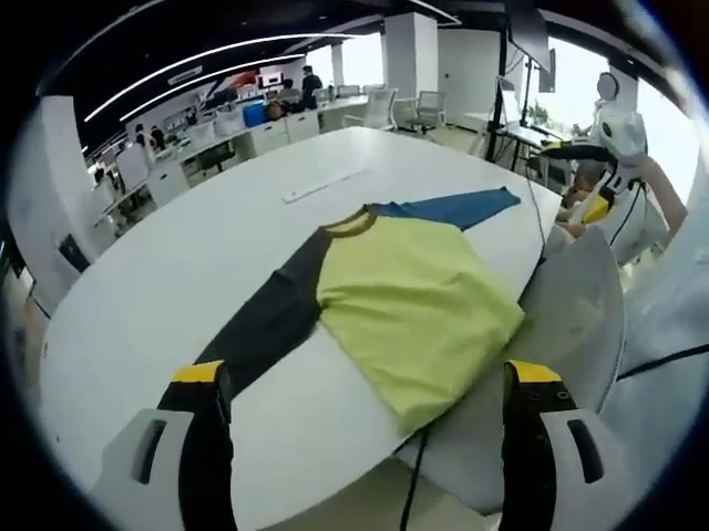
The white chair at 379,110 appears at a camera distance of 2158 millimetres.
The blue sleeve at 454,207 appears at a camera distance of 534 millimetres.
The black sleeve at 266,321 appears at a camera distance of 336 millimetres.
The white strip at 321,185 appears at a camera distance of 657 millimetres.
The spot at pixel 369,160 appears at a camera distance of 786 millimetres.
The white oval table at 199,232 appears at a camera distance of 537 millimetres.
